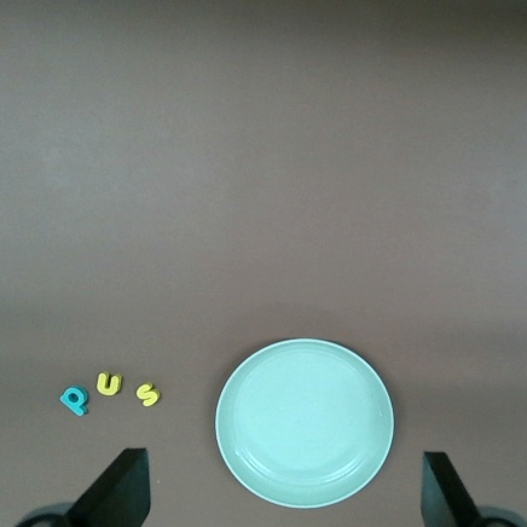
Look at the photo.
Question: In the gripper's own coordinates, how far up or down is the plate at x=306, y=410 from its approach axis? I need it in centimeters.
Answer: You'd move 12cm down.

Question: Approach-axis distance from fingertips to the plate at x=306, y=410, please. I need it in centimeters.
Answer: Looks like 36cm.

